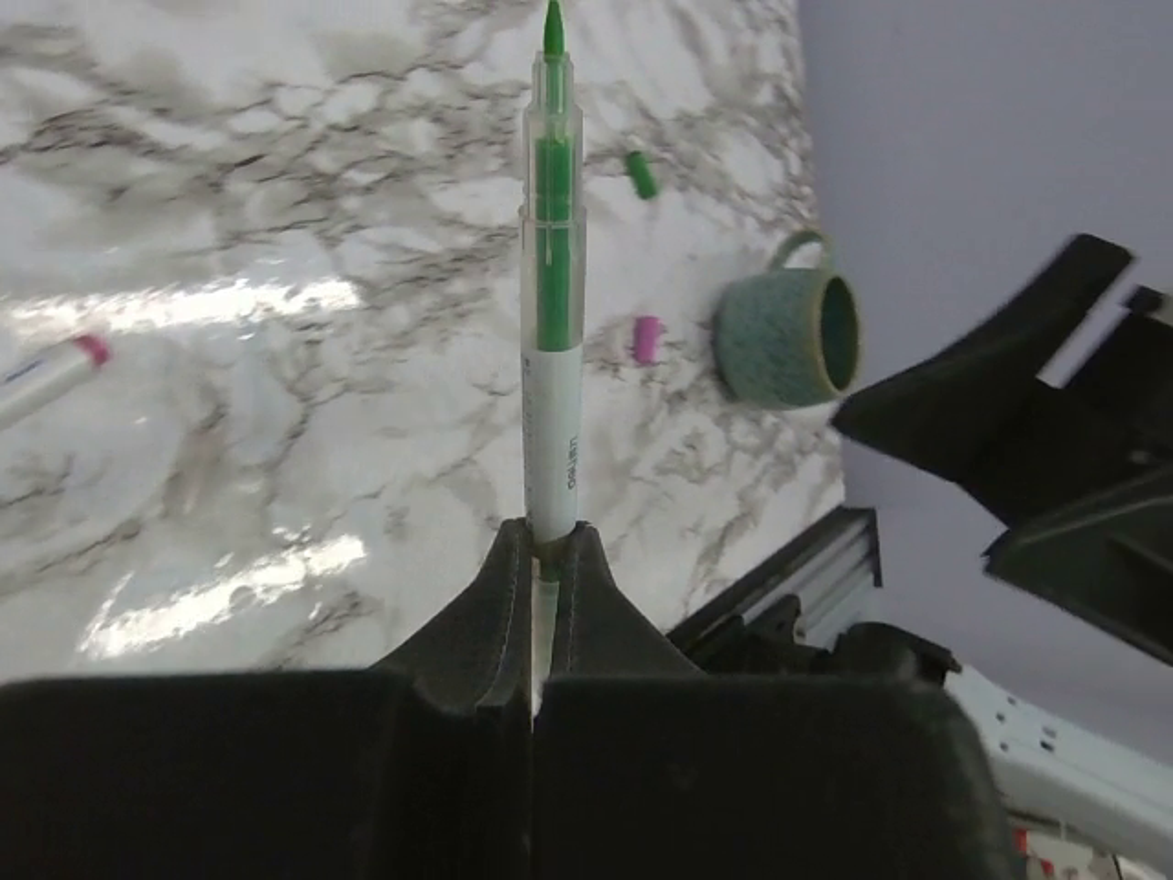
Would the glazed teal ceramic mug be right of centre in a horizontally flipped copy of this image?
Answer:
no
Pushing the glazed teal ceramic mug from its right side in the image, would it travel toward the middle or the edge of the photo?
Answer:
the middle
